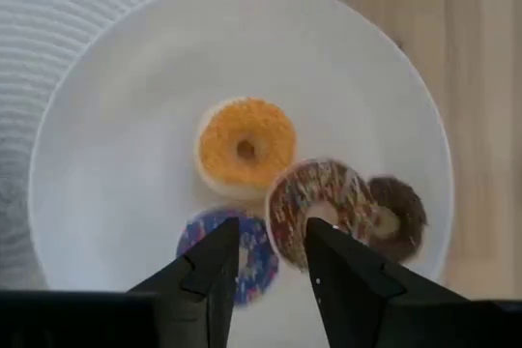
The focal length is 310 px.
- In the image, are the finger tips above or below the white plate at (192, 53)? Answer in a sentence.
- In the image, the finger tips are below the white plate at (192, 53).
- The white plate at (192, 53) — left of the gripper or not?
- yes
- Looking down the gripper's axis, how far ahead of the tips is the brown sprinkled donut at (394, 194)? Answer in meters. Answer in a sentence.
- The remaining forward travel before the fingers are even with the brown sprinkled donut at (394, 194) is 0.040 meters.
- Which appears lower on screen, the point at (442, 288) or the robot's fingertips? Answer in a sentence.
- In the shot, the point at (442, 288) appears lower than the robot's fingertips.
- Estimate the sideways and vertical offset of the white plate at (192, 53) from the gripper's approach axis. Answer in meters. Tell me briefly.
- Go 0.034 meters to the left and 0.060 meters up.
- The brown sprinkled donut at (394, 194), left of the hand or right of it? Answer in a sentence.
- For alignment with the brown sprinkled donut at (394, 194), the direction of travel is right.
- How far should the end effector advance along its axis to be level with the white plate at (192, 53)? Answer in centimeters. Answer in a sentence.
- Depth-wise, along the approach, the white plate at (192, 53) lies in front of the fingers by 6.7 centimeters.
